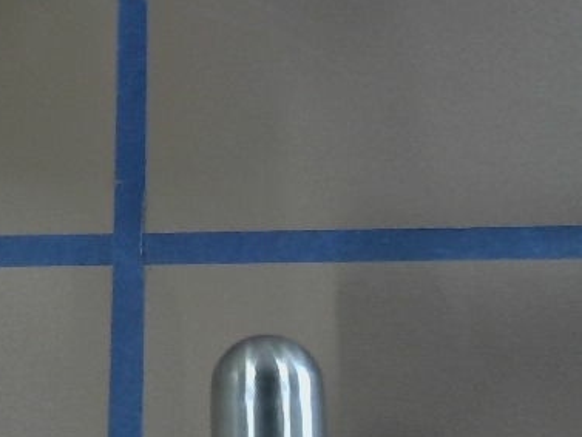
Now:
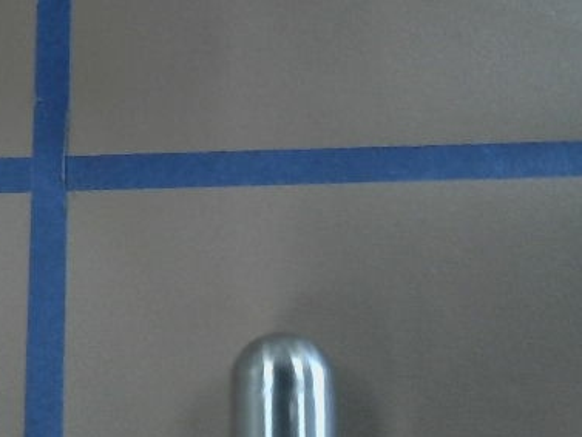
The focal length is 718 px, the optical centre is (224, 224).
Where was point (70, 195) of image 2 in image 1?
[147, 268]
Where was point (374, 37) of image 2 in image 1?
[421, 128]
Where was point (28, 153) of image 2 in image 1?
[110, 230]
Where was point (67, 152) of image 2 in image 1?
[144, 229]
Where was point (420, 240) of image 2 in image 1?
[464, 314]
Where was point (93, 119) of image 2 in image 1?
[168, 200]
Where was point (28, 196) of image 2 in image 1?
[110, 269]
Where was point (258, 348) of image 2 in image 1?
moved
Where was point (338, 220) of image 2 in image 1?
[389, 294]
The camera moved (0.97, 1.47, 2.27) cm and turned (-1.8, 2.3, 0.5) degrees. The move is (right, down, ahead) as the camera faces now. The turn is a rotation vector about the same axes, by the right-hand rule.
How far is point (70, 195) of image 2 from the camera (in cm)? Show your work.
In image 1: (147, 268)
Lens distortion: small
Corrected for the turn = (147, 268) rotated by (1.8, -2.3, -0.5) degrees = (118, 246)
Disparity in y = 246 − 195 = 51 px
Pixels from centre = 246 − 224 = 22 px
Depth = (focal length × move down − pixels from centre × move ahead) ÷ disparity = (718 × 1.47 − 22 × 2.27) ÷ 51 = (1055.46 − 49.94) ÷ 51 = 1005.52 ÷ 51 = 19.7 cm
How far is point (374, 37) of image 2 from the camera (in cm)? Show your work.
In image 1: (421, 128)
Lens distortion: small
Corrected for the turn = (421, 128) rotated by (1.8, -2.3, -0.5) degrees = (390, 104)
Disparity in y = 104 − 37 = 67 px
Pixels from centre = 104 − 224 = -120 px
Depth = (focal length × move down − pixels from centre × move ahead) ÷ disparity = (718 × 1.47 − (-120) × 2.27) ÷ 67 = (1055.46 − (-272.4)) ÷ 67 = 1327.86 ÷ 67 = 19.8 cm
